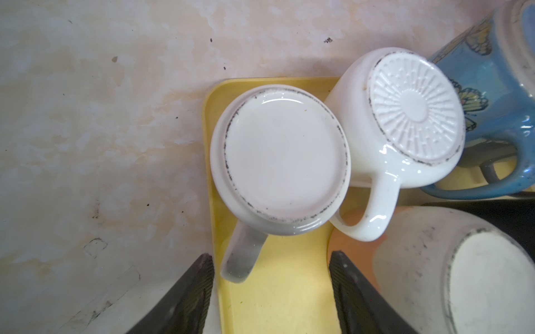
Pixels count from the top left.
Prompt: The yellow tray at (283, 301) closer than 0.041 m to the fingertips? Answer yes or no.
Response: No

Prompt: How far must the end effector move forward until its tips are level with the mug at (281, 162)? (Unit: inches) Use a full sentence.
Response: Depth-wise, along the approach, the mug at (281, 162) lies in front of the fingers by 1.1 in.

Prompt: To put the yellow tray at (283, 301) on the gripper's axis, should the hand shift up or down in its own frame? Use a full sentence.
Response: In the end effector's frame, pointing straight at the yellow tray at (283, 301) requires the gripper to move down.

